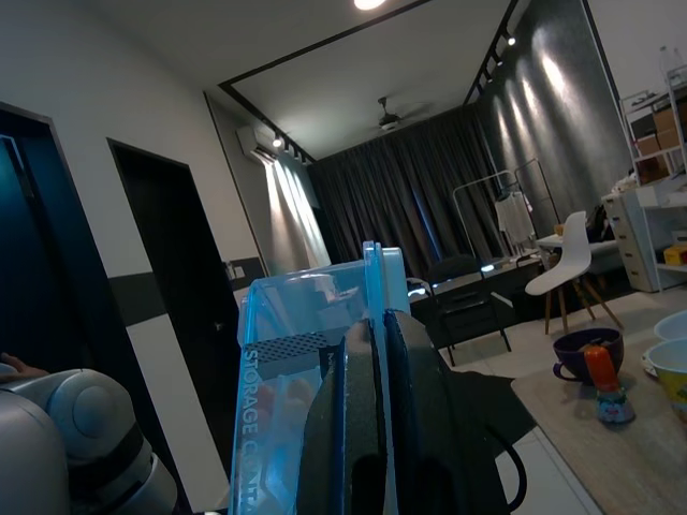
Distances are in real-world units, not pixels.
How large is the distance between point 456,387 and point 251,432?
0.079m

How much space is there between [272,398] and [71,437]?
0.219 metres

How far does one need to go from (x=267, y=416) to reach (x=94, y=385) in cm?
23.1

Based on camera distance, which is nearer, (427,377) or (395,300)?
(427,377)

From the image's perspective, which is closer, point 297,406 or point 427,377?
point 427,377

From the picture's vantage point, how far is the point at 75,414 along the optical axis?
0.911ft

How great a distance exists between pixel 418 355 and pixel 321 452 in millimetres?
27

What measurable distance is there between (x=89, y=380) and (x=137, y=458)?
0.076 metres

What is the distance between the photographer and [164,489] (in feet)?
1.137

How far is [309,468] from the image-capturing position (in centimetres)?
6.8

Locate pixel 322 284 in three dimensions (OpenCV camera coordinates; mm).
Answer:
(-6, 12, 155)

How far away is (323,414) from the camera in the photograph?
7.5 centimetres

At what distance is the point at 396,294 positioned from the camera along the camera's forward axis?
13.5cm

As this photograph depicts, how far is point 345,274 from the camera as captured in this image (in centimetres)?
15.5

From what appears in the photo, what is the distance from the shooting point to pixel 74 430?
0.277 metres

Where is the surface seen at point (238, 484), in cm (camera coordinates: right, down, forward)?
(-3.0, 7.0, 12.7)

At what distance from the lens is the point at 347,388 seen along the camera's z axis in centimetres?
7.8

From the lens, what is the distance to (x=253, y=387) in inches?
5.59

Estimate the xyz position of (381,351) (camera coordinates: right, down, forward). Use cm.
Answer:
(1.0, 2.5, 10.7)
